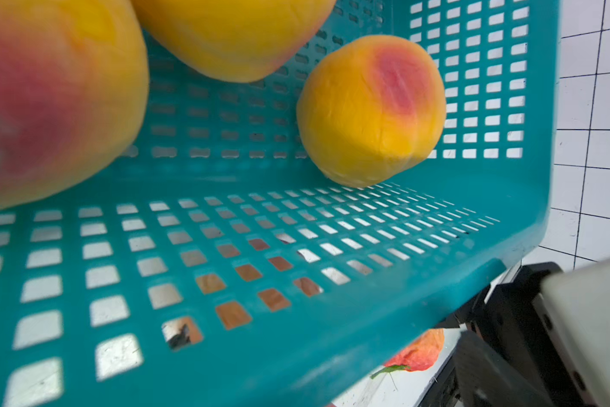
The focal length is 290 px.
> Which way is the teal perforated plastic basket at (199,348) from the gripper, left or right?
left
